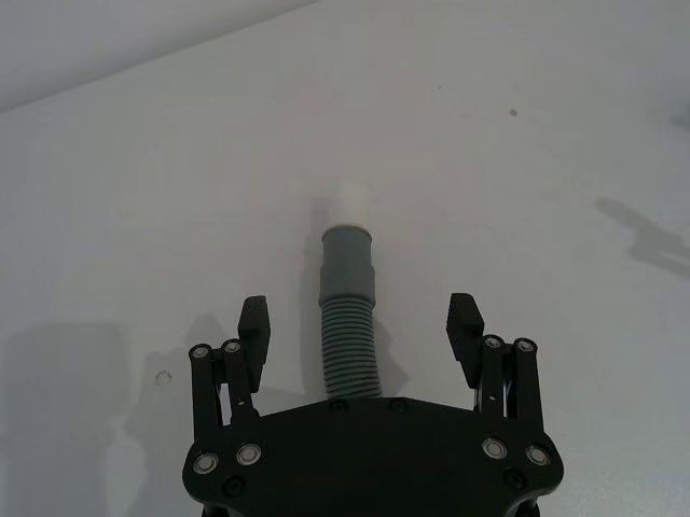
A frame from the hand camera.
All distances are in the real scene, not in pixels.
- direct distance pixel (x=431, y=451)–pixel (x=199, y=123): 24.8 centimeters.
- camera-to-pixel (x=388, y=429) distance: 11.4 centimeters.
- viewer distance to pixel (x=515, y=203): 25.6 centimeters.
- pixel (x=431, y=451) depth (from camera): 10.8 centimeters.
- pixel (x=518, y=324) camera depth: 22.0 centimeters.
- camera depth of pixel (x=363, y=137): 27.4 centimeters.
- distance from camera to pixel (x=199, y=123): 27.7 centimeters.
